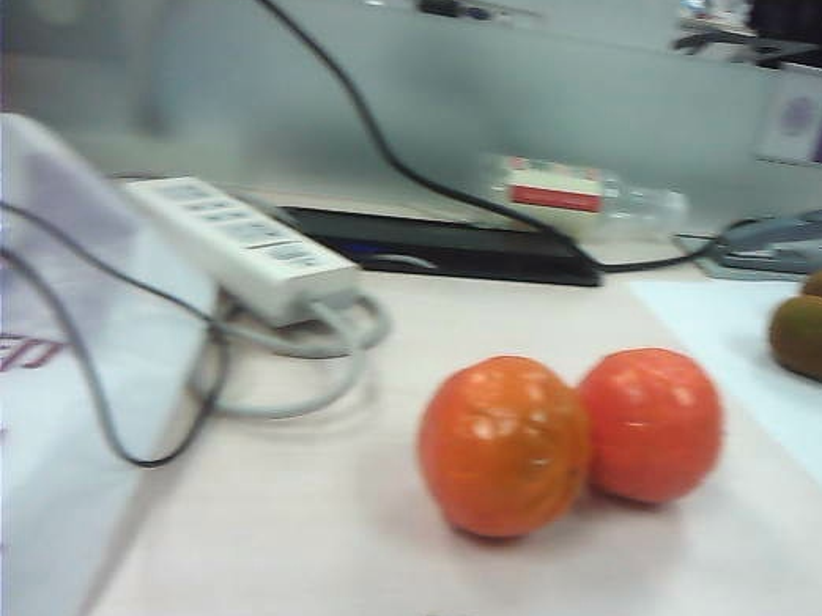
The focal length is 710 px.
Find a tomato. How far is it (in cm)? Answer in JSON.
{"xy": [506, 451], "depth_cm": 28.2}
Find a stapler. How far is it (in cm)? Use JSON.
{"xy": [747, 251], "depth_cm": 66.1}
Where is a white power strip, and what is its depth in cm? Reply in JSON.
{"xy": [260, 259], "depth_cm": 42.4}
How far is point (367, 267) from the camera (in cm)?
53.8
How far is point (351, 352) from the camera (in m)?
0.393
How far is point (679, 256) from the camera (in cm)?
67.9
